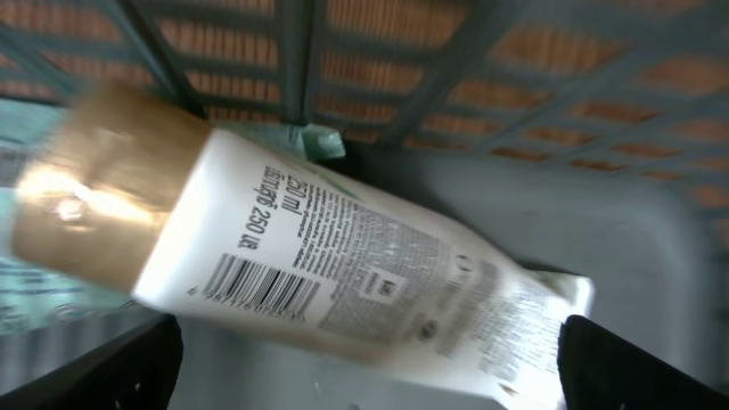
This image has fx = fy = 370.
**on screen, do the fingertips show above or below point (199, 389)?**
Above

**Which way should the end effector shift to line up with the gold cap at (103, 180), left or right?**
Left

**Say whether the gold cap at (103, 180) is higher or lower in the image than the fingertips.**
Higher

